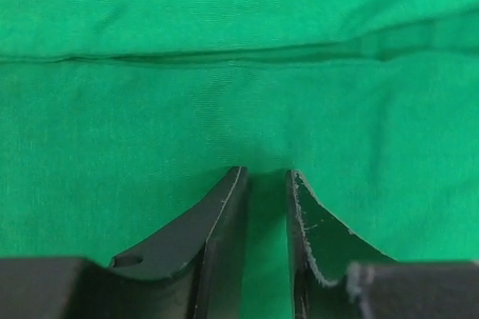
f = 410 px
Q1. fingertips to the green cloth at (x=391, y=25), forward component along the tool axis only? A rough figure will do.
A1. 0.04 metres.

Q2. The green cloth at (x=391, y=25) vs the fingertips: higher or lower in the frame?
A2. Higher.

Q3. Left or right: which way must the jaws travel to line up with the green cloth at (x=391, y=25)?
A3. Right.

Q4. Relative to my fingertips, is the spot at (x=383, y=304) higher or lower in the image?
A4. Lower.

